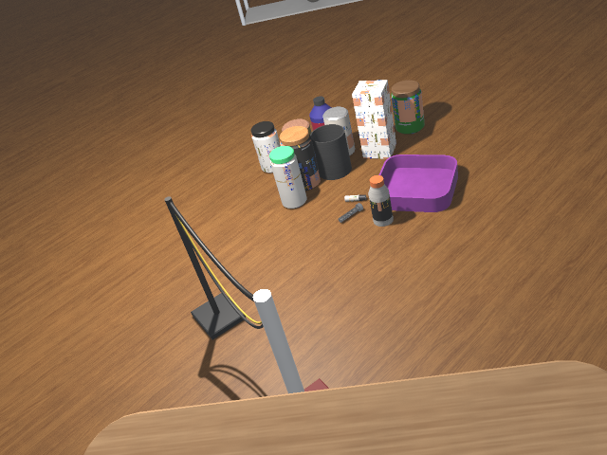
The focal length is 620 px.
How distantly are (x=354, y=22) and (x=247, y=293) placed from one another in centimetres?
171.1

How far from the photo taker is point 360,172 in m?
1.567

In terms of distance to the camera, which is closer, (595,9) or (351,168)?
(351,168)

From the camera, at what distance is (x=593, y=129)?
59.13 inches

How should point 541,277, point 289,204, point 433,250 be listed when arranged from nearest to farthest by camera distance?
point 541,277
point 433,250
point 289,204

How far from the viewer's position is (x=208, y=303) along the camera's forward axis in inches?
50.60

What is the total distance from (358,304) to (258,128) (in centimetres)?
60.5

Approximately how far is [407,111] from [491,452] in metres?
1.268

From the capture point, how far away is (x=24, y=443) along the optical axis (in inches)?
44.17

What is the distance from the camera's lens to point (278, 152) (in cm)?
144.1

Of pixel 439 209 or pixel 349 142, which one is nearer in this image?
pixel 439 209

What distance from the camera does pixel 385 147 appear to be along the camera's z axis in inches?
61.81

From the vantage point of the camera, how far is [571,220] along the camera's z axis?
1272 millimetres

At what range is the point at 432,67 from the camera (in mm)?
1934

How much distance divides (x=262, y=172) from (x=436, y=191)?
0.487 meters

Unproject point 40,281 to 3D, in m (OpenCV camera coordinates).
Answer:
(-0.640, 0.130, 1.497)

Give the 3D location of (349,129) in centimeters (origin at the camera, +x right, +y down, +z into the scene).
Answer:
(11.9, -25.5, 159.9)
